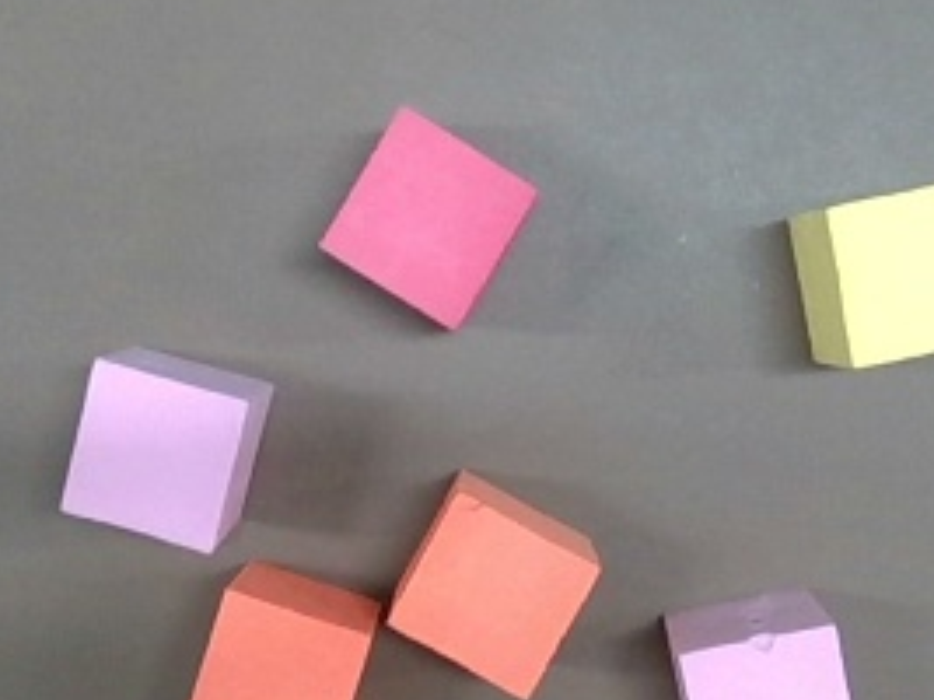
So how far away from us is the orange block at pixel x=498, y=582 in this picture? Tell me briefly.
Estimated at 50.7 centimeters.
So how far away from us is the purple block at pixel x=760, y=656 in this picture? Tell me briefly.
Estimated at 50.9 centimeters.
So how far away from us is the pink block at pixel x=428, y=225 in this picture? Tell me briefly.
Estimated at 49.2 centimeters.
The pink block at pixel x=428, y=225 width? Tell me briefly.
Looks like 5.8 centimeters.
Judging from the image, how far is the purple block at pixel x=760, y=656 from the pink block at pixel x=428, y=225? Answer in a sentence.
I'd say 20.2 centimeters.
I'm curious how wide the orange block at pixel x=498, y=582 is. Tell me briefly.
Looks like 6.3 centimeters.
